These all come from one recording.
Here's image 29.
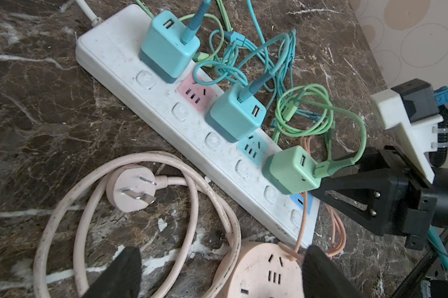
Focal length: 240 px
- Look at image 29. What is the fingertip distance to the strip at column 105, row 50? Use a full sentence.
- The Euclidean distance from the gripper fingertips to the strip at column 105, row 50 is 18.6 centimeters.
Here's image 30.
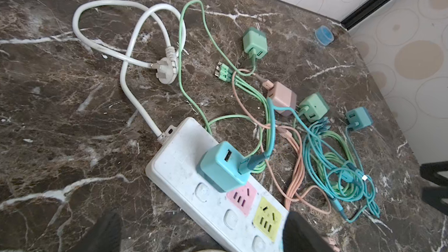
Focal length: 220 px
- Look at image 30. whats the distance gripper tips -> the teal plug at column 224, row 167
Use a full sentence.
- The teal plug at column 224, row 167 sits 11.6 centimeters from the gripper's fingertips.
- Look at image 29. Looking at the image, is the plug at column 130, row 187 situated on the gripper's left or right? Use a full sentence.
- The lateral correction needed for the plug at column 130, row 187 is to the left.
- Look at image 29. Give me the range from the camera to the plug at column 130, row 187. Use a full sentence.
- Along the camera's viewing axis, the plug at column 130, row 187 is 18.8 centimeters out.
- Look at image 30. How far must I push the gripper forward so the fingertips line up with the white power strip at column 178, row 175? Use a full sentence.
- The forward offset of the white power strip at column 178, row 175 from the gripper's fingertips along the approach axis is 11.2 centimeters.
